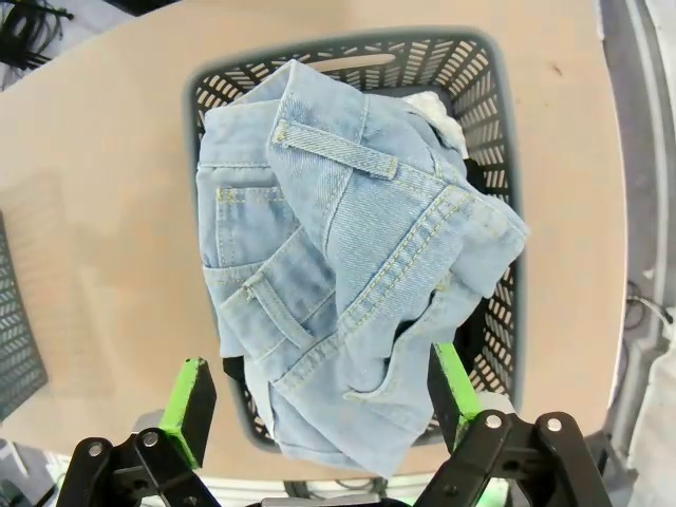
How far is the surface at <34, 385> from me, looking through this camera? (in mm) about 415 mm
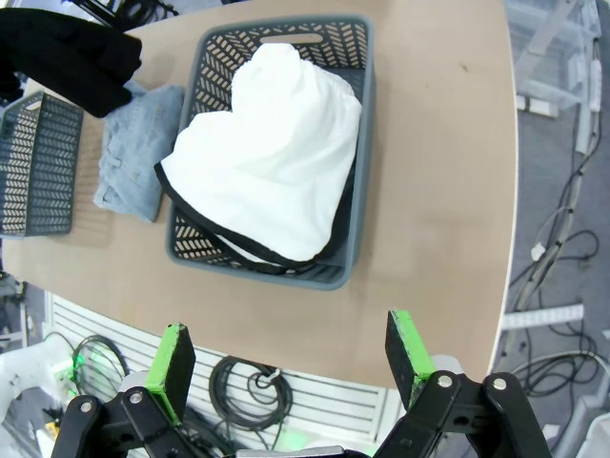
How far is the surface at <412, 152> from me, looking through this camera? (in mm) about 434 mm
